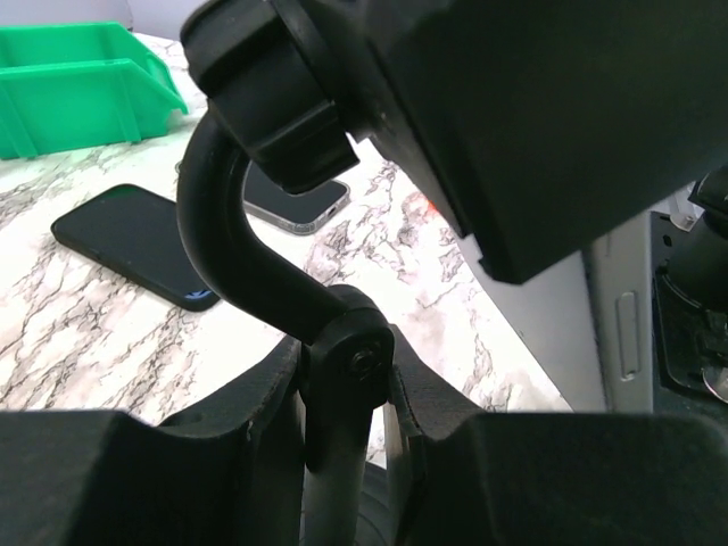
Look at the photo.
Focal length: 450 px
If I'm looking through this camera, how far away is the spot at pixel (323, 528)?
The distance between the lens and the spot at pixel (323, 528) is 13.8 centimetres.
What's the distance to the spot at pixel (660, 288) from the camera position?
The camera is separated from the spot at pixel (660, 288) by 33.4 centimetres.
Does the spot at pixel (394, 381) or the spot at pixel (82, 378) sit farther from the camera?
Measured from the camera, the farther of the spot at pixel (394, 381) and the spot at pixel (82, 378) is the spot at pixel (82, 378).
